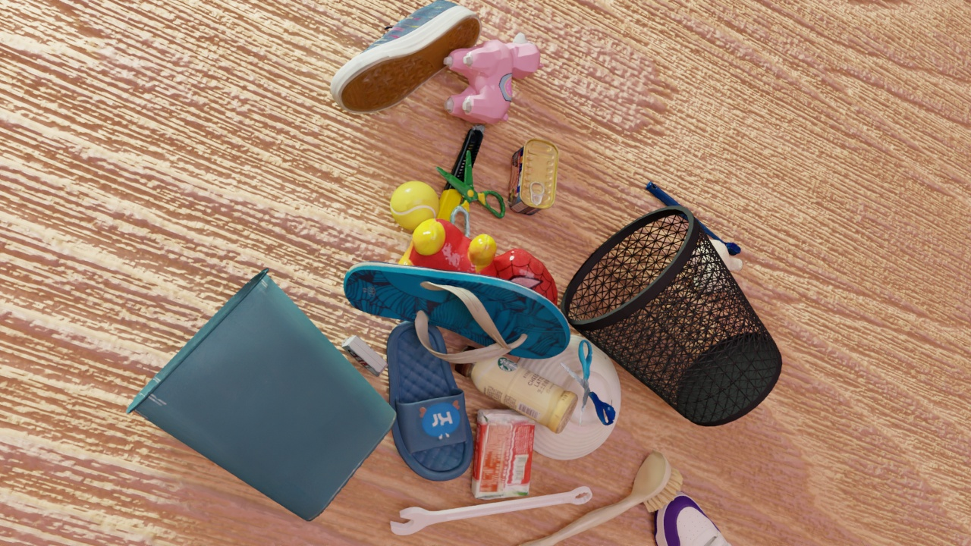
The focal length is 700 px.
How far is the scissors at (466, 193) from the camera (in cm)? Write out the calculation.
Edge pixels: (466, 151), (502, 217)
Real size across the view ≈ 10.4 cm
Size in the image = sqrt((502 - 466)^2 + (217 - 151)^2) = 75 px
Distance = focal length * real size / size in the image = 700 * 10.4 / 75 = 97.1 cm
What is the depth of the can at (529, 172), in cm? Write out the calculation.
Edge pixels: (537, 138), (530, 215)
Real size across the view ≈ 10.9 cm
Size in the image = sqrt((537 - 530)^2 + (215 - 138)^2) = 77 px
Distance = focal length * real size / size in the image = 700 * 10.9 / 77 = 99.1 cm
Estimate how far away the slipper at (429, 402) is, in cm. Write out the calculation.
Edge pixels: (409, 321), (440, 481)
Real size across the view ≈ 21.0 cm
Size in the image = sqrt((440 - 409)^2 + (481 - 321)^2) = 163 px
Distance = focal length * real size / size in the image = 700 * 21.0 / 163 = 90.2 cm
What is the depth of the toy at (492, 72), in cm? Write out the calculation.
Edge pixels: (444, 63), (540, 63)
Real size across the view ≈ 13.5 cm
Size in the image = 540 - 444 = 96 px
Distance = focal length * real size / size in the image = 700 * 13.5 / 96 = 98.4 cm
